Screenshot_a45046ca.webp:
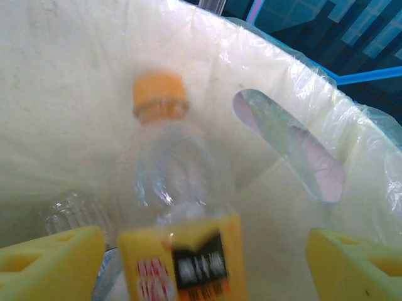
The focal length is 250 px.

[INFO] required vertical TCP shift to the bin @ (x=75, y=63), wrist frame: 0.053 meters up
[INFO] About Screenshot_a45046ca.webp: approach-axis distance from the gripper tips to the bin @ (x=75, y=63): 0.084 meters
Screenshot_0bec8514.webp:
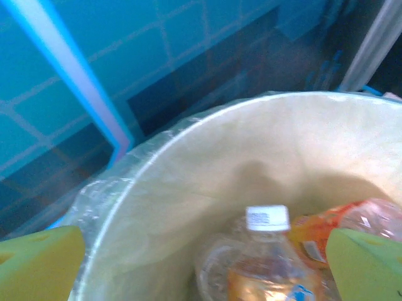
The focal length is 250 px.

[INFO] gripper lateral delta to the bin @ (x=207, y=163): 0.002 meters right
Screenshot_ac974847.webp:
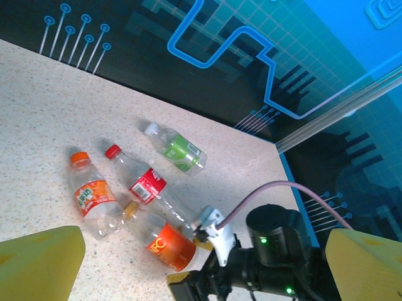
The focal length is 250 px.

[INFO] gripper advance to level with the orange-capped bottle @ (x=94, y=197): 0.236 meters
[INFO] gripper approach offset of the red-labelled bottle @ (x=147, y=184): 0.306 meters
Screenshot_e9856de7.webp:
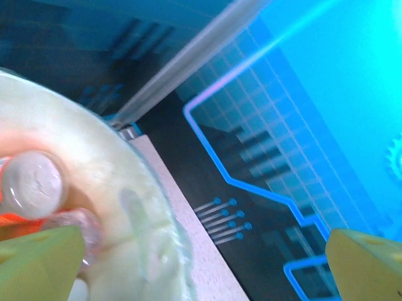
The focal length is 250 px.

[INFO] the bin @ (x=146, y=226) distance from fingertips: 0.149 meters
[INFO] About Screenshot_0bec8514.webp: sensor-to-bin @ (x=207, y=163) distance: 0.198 meters
